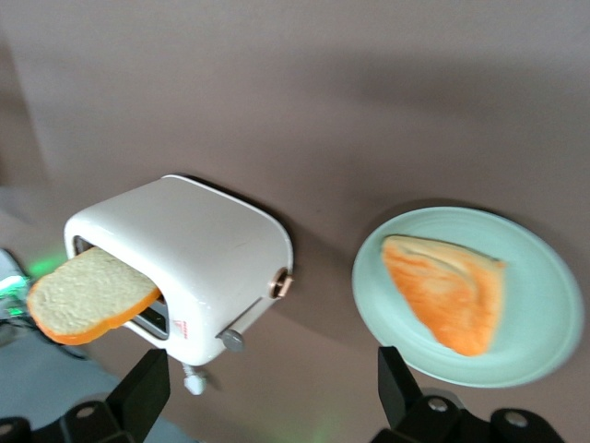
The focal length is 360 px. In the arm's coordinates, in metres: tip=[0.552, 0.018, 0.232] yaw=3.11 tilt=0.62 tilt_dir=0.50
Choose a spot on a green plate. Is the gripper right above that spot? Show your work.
Green plate: pixel (536, 276)
Going straight down, the gripper lands at: (419, 186)
Offset right in the image ~ 0.110 m
Offset up in the image ~ -0.063 m
Image right, in the arm's axes = (cos(yaw), sin(yaw)) = (cos(3.11), sin(3.11)) = (-1.000, 0.032)
Image up, in the arm's axes = (-sin(yaw), cos(yaw)) = (-0.032, -1.000)
Move = offset right * image right + offset up * image up = 0.110 * (-1.000, 0.032) + (-0.063) * (-0.032, -1.000) = (-0.108, 0.067) m
Target = tip + move = (0.552, 0.018) + (-0.108, 0.067) = (0.444, 0.085) m
Length of the move = sqrt((-0.108)**2 + 0.067**2) = 0.127 m
Lined up (within 0.02 m)? 0.127 >= 0.02, so no
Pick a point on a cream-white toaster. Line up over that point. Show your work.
Cream-white toaster: pixel (204, 250)
Going straight down, the gripper lands at: (419, 186)
Offset right in the image ~ -0.171 m
Offset up in the image ~ -0.057 m
Image right, in the arm's axes = (cos(yaw), sin(yaw)) = (cos(3.11), sin(3.11)) = (-1.000, 0.032)
Image up, in the arm's axes = (-sin(yaw), cos(yaw)) = (-0.032, -1.000)
Move = offset right * image right + offset up * image up = -0.171 * (-1.000, 0.032) + (-0.057) * (-0.032, -1.000) = (0.173, 0.052) m
Target = tip + move = (0.552, 0.018) + (0.173, 0.052) = (0.725, 0.070) m
Length of the move = sqrt(0.173**2 + 0.052**2) = 0.181 m
Lined up to begin with (within 0.02 m)? 0.181 >= 0.02, so no
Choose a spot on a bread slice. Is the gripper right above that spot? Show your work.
Bread slice: pixel (91, 295)
Going straight down, the gripper lands at: (419, 186)
Offset right in the image ~ -0.247 m
Offset up in the image ~ -0.089 m
Image right, in the arm's axes = (cos(yaw), sin(yaw)) = (cos(3.11), sin(3.11)) = (-1.000, 0.032)
Image up, in the arm's axes = (-sin(yaw), cos(yaw)) = (-0.032, -1.000)
Move = offset right * image right + offset up * image up = -0.247 * (-1.000, 0.032) + (-0.089) * (-0.032, -1.000) = (0.250, 0.081) m
Target = tip + move = (0.552, 0.018) + (0.250, 0.081) = (0.802, 0.099) m
Length of the move = sqrt(0.250**2 + 0.081**2) = 0.263 m
Lined up (within 0.02 m)? 0.263 >= 0.02, so no
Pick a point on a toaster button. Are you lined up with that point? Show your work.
Toaster button: pixel (232, 341)
Going straight down, the gripper lands at: (419, 186)
Offset right in the image ~ -0.121 m
Offset up in the image ~ -0.129 m
Image right, in the arm's axes = (cos(yaw), sin(yaw)) = (cos(3.11), sin(3.11)) = (-1.000, 0.032)
Image up, in the arm's axes = (-sin(yaw), cos(yaw)) = (-0.032, -1.000)
Move = offset right * image right + offset up * image up = -0.121 * (-1.000, 0.032) + (-0.129) * (-0.032, -1.000) = (0.125, 0.125) m
Target = tip + move = (0.552, 0.018) + (0.125, 0.125) = (0.677, 0.143) m
Length of the move = sqrt(0.125**2 + 0.125**2) = 0.177 m
Lined up (within 0.02 m)? 0.177 >= 0.02, so no
